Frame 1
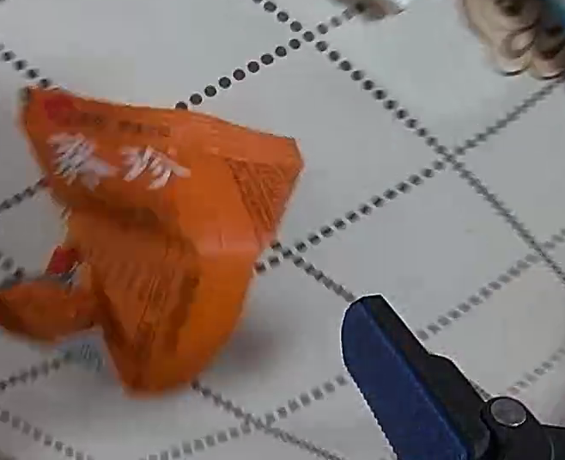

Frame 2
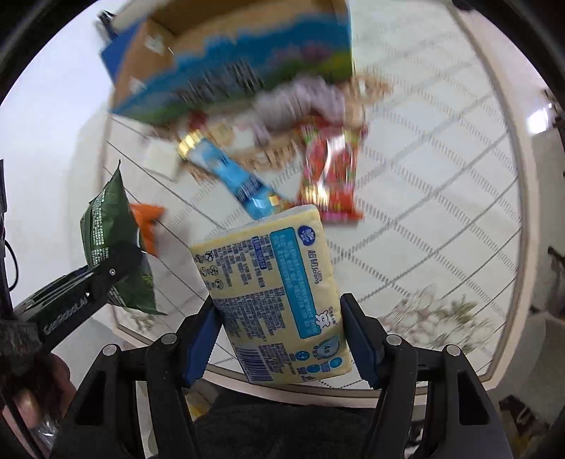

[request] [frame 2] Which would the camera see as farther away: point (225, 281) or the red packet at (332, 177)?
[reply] The red packet at (332, 177) is more distant.
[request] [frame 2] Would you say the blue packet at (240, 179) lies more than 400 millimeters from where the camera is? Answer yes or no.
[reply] no
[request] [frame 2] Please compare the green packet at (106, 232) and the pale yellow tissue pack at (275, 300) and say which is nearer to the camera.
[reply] The pale yellow tissue pack is closer to the camera.
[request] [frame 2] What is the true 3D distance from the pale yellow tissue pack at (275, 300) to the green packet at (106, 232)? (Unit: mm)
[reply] ~142 millimeters
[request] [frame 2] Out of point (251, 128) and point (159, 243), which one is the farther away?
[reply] I'd go with point (159, 243).
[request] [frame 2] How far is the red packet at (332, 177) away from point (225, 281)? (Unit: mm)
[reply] Just about 156 millimeters.
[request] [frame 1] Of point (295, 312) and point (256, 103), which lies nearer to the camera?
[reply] That would be point (256, 103).
